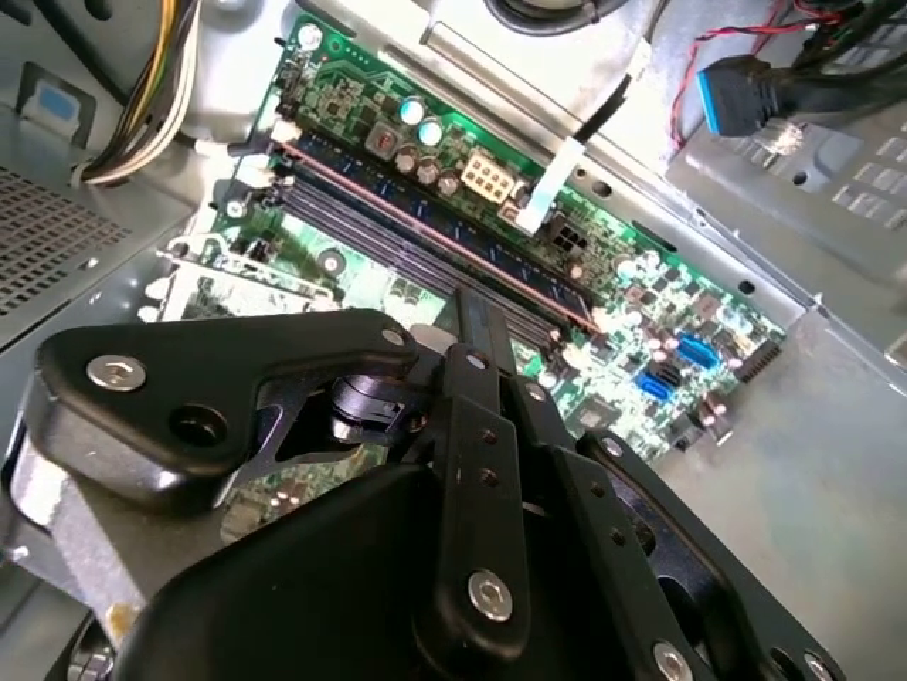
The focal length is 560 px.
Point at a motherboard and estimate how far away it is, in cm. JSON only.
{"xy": [376, 199], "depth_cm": 19.4}
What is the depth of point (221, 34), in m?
0.20
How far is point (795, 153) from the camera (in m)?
0.16
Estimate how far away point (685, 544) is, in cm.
9.7
